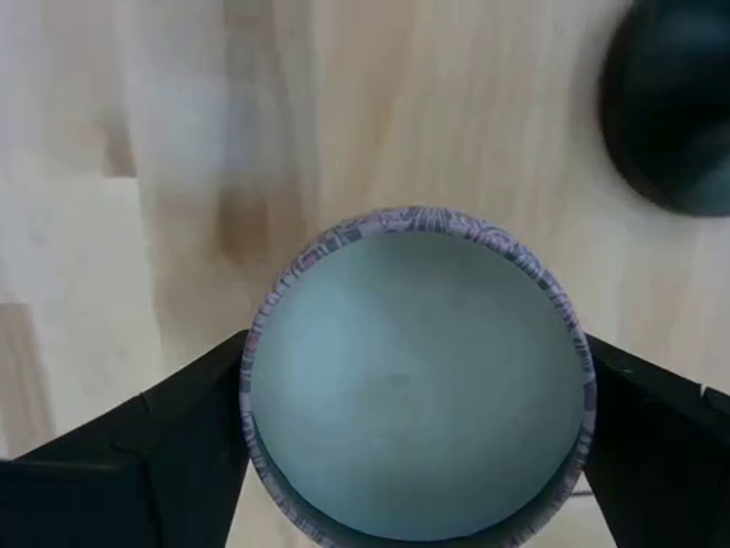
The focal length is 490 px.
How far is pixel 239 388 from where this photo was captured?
0.09 metres

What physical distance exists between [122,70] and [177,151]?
0.03 meters

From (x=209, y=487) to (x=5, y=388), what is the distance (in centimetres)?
15.6

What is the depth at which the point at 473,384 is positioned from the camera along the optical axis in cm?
9.0

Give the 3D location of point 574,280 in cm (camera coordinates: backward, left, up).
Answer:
(-14.4, -6.1, -0.2)

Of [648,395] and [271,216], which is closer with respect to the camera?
[648,395]

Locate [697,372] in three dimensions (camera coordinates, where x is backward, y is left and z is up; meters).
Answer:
(-0.155, -0.106, -0.031)

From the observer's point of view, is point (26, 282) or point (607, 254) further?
point (26, 282)

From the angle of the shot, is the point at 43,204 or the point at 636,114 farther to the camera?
the point at 43,204

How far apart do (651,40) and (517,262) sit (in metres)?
0.08

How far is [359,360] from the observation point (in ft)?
0.30

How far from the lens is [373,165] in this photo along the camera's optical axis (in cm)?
13.2

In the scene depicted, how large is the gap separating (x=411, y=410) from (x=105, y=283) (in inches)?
5.39

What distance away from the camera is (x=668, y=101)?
120 mm

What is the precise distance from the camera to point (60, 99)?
0.16 metres

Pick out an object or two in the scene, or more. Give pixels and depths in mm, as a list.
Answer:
- small round candle cup (415,379): 92 mm

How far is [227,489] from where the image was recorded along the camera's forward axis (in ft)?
0.28

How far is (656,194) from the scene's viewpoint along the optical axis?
0.431 feet
